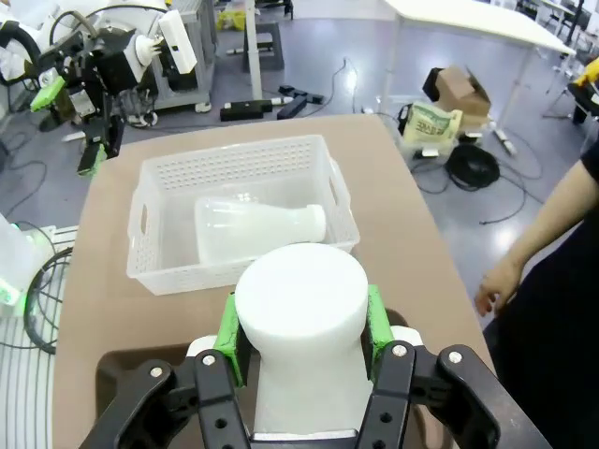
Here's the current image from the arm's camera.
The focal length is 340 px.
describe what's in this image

A gripper with green-padded fingers holds a white bottle-like object over a tan table with a white plastic basket containing another white bottle, with a second robot arm at upper left, a person's arm at right and cluttered lab floor behind.

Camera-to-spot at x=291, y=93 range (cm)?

The depth is 219.2 cm.

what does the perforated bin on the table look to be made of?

It looks like white plastic.

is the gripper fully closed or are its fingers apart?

The fingers are apart, held open around a white object between them.

